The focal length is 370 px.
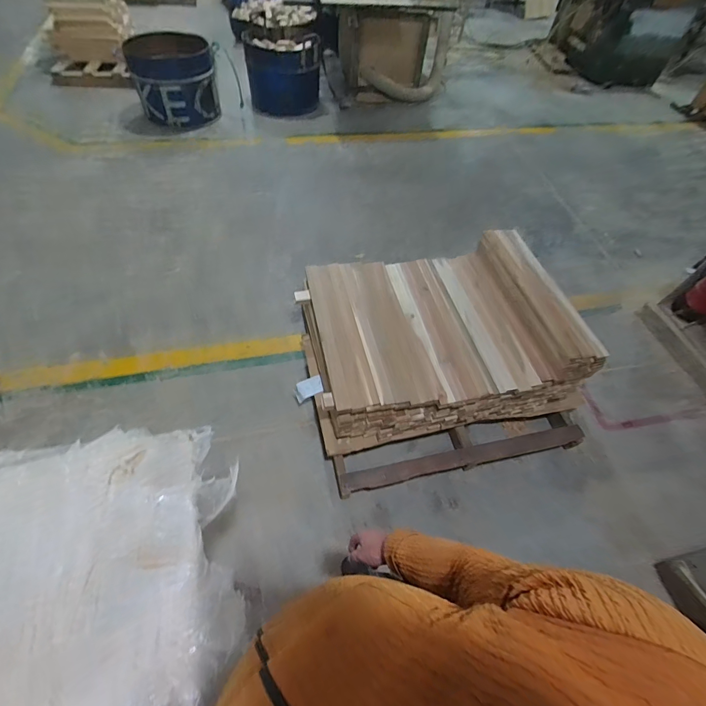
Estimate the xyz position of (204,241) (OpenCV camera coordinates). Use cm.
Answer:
(-83.5, -62.7, 208.9)

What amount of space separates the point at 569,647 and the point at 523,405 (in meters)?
1.39

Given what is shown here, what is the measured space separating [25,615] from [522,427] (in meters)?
1.58

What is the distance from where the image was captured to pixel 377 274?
5.271ft

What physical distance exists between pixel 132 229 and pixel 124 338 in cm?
75.3

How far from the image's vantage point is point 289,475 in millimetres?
1332

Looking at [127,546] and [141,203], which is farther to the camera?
[141,203]

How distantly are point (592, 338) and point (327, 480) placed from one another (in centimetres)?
107.6

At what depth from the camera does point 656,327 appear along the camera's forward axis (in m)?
1.88

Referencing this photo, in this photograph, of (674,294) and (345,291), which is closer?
(345,291)

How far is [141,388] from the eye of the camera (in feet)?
5.04

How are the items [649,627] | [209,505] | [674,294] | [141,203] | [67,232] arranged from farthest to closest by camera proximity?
[141,203] > [67,232] > [674,294] > [209,505] > [649,627]

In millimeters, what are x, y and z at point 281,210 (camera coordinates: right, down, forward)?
(-421, -841, 2199)

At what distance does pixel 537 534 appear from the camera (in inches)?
50.83

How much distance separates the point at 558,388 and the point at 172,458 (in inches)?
51.89

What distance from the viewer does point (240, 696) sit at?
264mm

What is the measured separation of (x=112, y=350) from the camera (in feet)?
5.42

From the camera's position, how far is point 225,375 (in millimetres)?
1563

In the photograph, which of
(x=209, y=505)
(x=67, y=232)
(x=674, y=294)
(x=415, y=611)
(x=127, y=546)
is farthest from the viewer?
(x=67, y=232)

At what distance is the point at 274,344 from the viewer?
1.72 m

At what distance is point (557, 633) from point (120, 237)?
7.902 ft

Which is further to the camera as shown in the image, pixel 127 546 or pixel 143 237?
pixel 143 237

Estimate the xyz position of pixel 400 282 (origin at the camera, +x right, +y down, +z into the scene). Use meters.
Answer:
(0.203, -0.302, 1.590)
